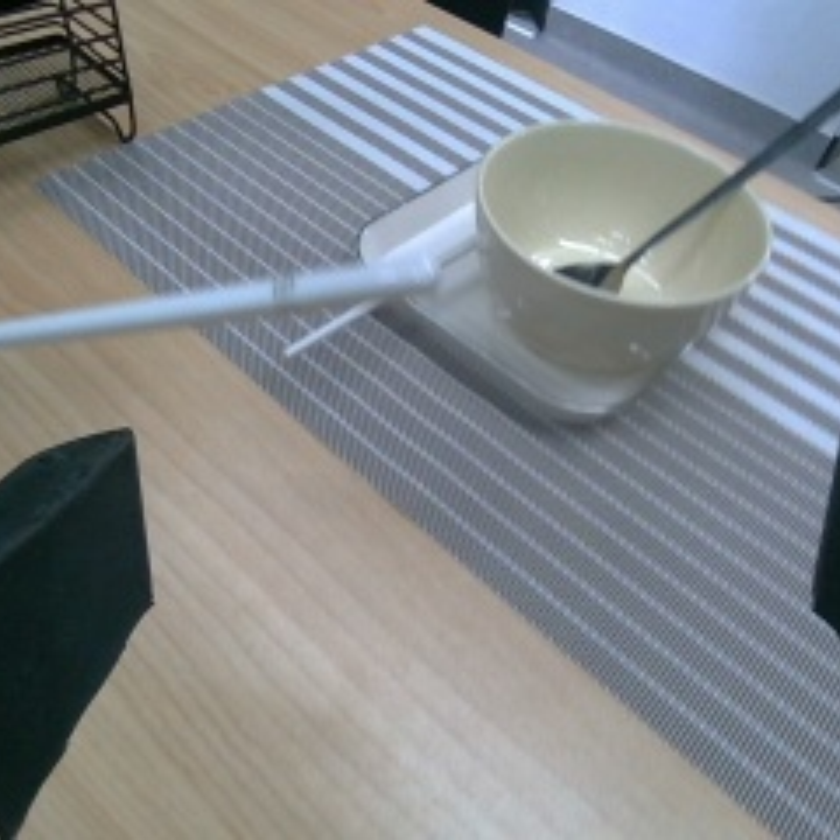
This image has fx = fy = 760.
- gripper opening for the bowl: 11.4 centimeters
